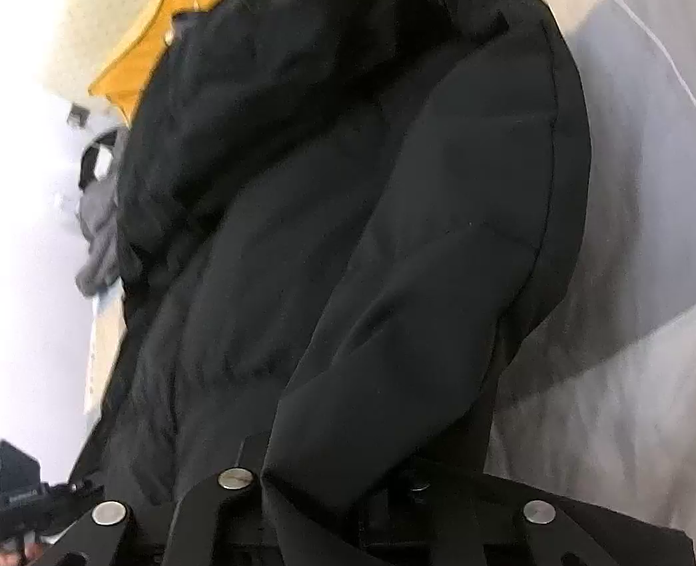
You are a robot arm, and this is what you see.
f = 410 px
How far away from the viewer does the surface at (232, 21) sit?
Estimated at 9.4 in.
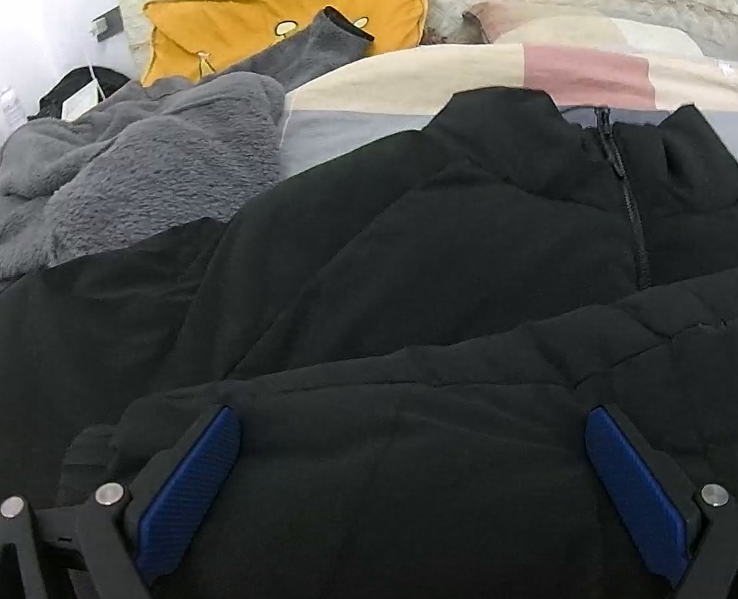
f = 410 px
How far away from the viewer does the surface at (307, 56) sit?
Estimated at 21.4 in.
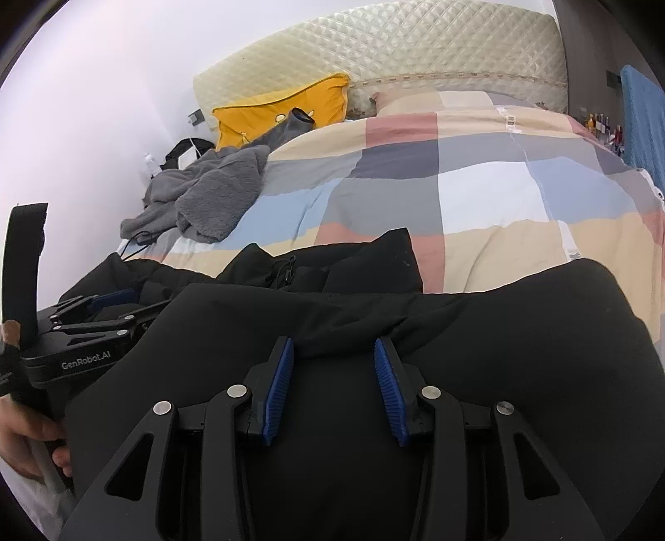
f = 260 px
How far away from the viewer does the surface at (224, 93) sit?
Estimated at 36.2 in.
